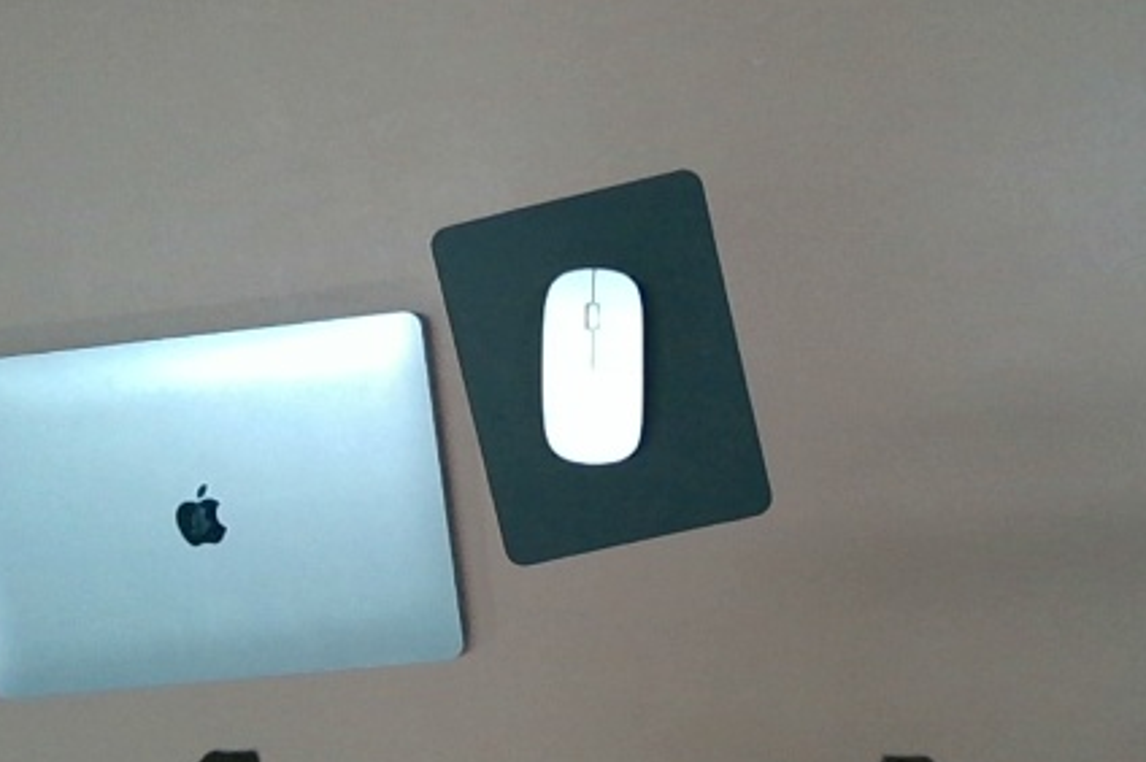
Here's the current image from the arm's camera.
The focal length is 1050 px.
<question>If a laser pointer's dot moved from the white mouse at column 593, row 314 to the silver laptop at column 204, row 509 on a screen displaying this picture, would it travel right or left?
A. right
B. left</question>
<answer>B. left</answer>
<question>If the white mouse at column 593, row 314 slides right in the image, does the sideways gap between it and the silver laptop at column 204, row 509 get smaller?
A. no
B. yes</question>
<answer>A. no</answer>
<question>If your backpack had only a little room left, which would be harder to squeeze in: the white mouse at column 593, row 314 or the silver laptop at column 204, row 509?
A. the silver laptop
B. the white mouse</question>
<answer>A. the silver laptop</answer>
<question>A scanner reads this picture one horizontal line at a time, beginning with the top line. Which of the white mouse at column 593, row 314 or the silver laptop at column 204, row 509 does it reach first?
A. the silver laptop
B. the white mouse</question>
<answer>B. the white mouse</answer>
